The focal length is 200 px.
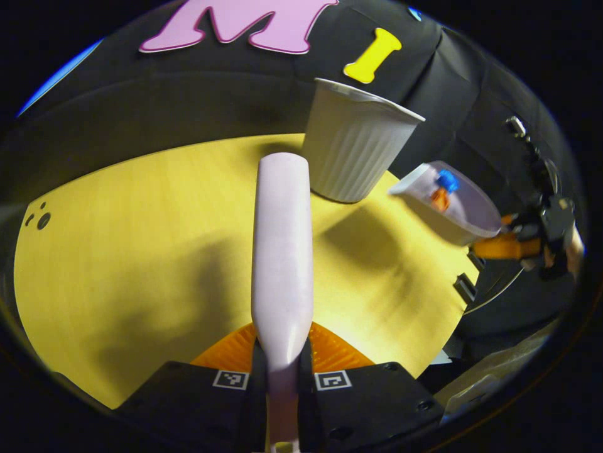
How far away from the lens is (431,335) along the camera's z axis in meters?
0.240

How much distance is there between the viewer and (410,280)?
11.99 inches

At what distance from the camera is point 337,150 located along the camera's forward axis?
302 millimetres

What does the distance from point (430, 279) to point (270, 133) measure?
0.560m

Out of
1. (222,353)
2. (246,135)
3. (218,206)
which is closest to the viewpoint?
(222,353)

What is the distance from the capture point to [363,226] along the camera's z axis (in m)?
0.359

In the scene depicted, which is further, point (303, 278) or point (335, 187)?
point (335, 187)

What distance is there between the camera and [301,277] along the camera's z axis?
0.373ft

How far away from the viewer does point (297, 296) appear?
10.9 centimetres

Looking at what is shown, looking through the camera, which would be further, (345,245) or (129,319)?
(345,245)

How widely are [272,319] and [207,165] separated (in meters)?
0.372

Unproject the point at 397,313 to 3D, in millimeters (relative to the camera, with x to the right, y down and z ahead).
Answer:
(152, 149, 257)

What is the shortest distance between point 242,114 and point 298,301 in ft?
1.576

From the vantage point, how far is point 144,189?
0.917ft

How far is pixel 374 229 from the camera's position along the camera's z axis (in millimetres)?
363

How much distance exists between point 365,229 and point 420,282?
155 millimetres

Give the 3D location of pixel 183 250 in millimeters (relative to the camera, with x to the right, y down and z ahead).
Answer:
(-159, 37, 235)

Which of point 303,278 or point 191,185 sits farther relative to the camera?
point 191,185

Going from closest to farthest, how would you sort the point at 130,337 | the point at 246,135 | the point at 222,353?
the point at 222,353 < the point at 130,337 < the point at 246,135

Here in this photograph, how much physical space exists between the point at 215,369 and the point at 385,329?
0.254 m

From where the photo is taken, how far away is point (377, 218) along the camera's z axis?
387 millimetres

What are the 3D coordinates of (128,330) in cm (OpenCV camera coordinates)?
(-19.9, 14.1, 13.8)

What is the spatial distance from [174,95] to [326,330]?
0.489 m
